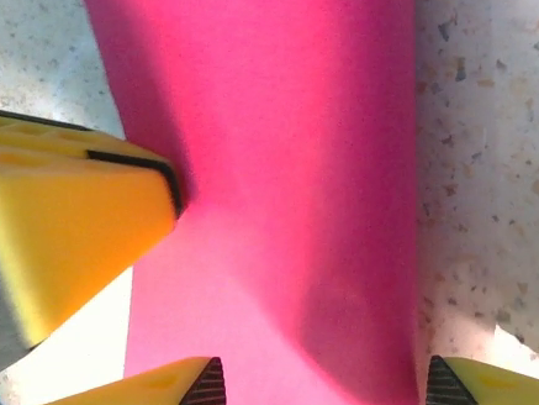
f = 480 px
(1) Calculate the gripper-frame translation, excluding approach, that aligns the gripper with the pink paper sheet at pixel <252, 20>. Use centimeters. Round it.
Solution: Left: 2cm and up: 6cm.
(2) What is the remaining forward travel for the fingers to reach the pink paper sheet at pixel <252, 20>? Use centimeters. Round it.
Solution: Approximately 4cm.
